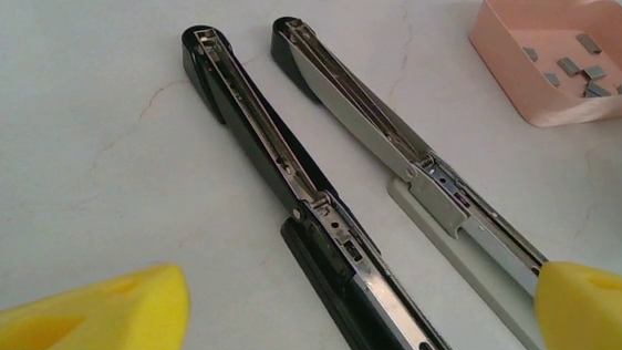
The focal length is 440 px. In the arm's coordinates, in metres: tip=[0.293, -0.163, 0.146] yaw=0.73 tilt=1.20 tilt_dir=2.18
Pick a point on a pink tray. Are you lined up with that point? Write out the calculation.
Pink tray: pixel (542, 21)
Spot straight below the gripper: below the image
Offset right in the image ≈ 0.227 m
Offset up in the image ≈ 0.332 m
Image right, in the arm's axes = (cos(yaw), sin(yaw)) = (cos(0.73), sin(0.73)) = (0.745, 0.667)
Image up, in the arm's axes = (-sin(yaw), cos(yaw)) = (-0.667, 0.745)
Move = offset right × image right + offset up × image up = 0.227 × (0.745, 0.667) + 0.332 × (-0.667, 0.745) = (-0.052, 0.399) m
Goal = tip + move = (0.293, -0.163) + (-0.052, 0.399) = (0.241, 0.236) m
Distance to move = √((-0.052)² + 0.399²) = 0.402 m
Lined up (within 0.02 m)? 0.402 ≥ 0.02, so no
